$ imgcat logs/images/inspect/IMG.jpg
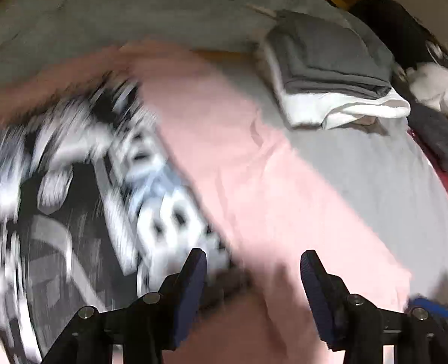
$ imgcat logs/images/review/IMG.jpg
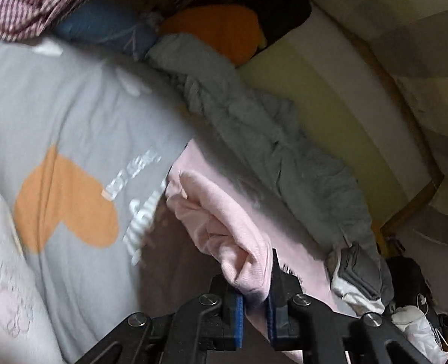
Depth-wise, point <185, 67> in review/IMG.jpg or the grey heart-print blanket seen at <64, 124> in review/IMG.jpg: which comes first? the grey heart-print blanket seen at <64, 124> in review/IMG.jpg
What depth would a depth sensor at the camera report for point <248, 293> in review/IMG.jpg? around 3.4 inches
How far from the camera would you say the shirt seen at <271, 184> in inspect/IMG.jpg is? around 8.3 inches
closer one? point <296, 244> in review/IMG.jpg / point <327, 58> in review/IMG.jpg point <296, 244> in review/IMG.jpg
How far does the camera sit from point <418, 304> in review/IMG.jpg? around 23.5 inches
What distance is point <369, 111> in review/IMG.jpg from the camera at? around 44.8 inches
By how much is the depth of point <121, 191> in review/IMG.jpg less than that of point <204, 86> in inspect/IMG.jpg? 2.0 inches
